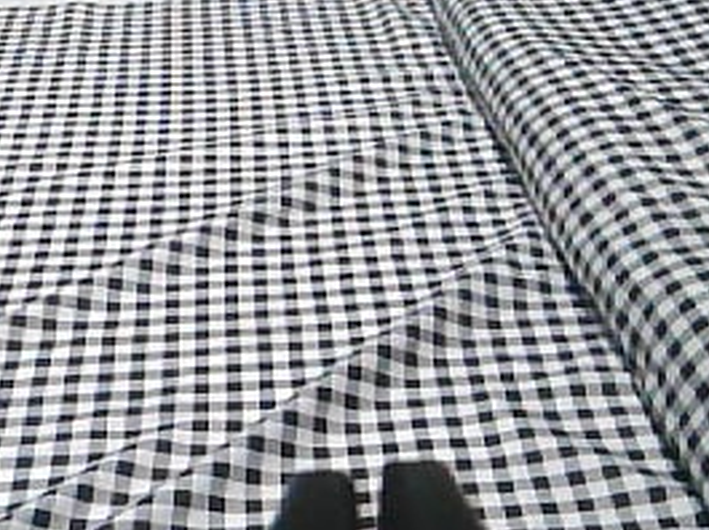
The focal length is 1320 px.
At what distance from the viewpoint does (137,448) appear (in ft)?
2.607

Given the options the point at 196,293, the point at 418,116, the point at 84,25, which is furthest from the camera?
the point at 84,25

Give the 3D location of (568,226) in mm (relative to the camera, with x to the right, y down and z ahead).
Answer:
(152, -28, 932)

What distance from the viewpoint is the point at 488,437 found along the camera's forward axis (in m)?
0.798

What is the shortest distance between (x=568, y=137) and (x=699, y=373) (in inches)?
11.22

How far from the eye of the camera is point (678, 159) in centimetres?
92.9

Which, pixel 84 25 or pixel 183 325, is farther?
pixel 84 25

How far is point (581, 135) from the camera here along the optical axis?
0.976 meters

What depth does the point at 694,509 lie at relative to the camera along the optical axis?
734mm

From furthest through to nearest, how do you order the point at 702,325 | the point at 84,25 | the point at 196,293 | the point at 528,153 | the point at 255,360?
the point at 84,25 → the point at 528,153 → the point at 196,293 → the point at 255,360 → the point at 702,325

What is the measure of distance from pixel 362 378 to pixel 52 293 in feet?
0.803

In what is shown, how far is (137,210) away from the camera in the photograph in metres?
1.045

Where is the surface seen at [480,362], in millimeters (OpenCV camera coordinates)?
(83, 64, 861)

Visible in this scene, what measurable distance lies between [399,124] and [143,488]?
1.609 feet

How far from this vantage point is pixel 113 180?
1087 mm

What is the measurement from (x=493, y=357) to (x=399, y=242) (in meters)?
0.156

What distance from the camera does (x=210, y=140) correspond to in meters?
1.145

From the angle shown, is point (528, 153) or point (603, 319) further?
point (528, 153)

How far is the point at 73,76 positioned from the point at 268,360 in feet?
1.702

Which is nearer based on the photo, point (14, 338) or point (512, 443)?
point (512, 443)

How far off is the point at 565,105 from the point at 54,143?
44.5 cm

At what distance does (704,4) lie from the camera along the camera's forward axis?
1168 mm

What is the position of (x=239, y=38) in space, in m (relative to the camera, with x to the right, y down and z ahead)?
(-0.117, -0.232, 1.342)
